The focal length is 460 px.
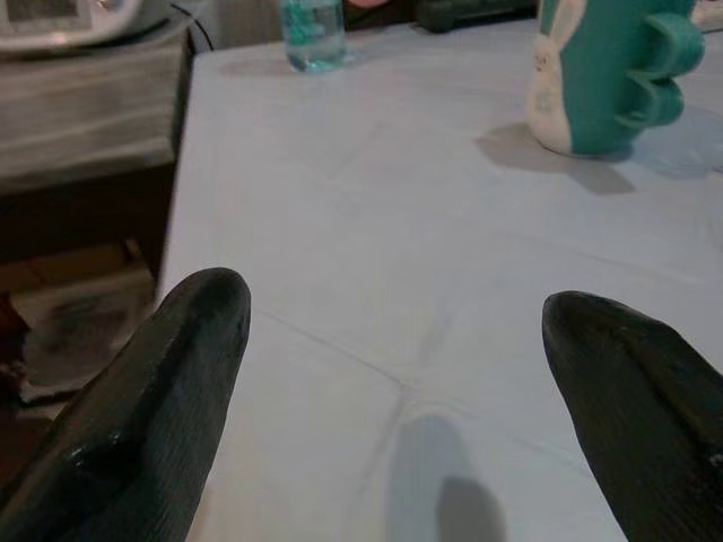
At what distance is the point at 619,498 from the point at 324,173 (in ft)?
0.83

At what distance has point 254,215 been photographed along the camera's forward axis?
263 mm

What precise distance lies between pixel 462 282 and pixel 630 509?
13.4cm

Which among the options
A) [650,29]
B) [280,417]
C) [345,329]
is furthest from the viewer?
[650,29]

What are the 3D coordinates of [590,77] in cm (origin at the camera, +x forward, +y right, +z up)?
(24.6, 12.0, 10.4)

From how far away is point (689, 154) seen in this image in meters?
0.28

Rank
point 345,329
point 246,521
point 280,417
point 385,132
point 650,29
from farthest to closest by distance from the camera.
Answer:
point 385,132
point 650,29
point 345,329
point 280,417
point 246,521

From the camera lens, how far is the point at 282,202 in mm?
272

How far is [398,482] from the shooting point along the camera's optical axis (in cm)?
13.3

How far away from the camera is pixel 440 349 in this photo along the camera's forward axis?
0.566ft

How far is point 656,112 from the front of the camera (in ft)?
0.76

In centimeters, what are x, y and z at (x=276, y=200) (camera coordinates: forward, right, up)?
(27.5, -5.4, 4.2)

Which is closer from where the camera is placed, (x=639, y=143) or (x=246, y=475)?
(x=246, y=475)

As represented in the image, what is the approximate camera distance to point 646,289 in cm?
18.9

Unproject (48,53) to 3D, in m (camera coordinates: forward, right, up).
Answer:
(0.619, -0.431, 0.293)

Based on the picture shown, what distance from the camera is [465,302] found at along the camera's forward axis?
7.55 inches

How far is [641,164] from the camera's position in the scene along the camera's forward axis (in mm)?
275

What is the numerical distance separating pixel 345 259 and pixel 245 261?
5.0cm

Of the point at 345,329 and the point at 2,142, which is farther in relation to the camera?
the point at 2,142

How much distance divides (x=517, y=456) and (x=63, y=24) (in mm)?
749

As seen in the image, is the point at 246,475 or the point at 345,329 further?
the point at 345,329

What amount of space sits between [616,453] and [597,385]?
1.1cm

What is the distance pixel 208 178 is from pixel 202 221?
57mm
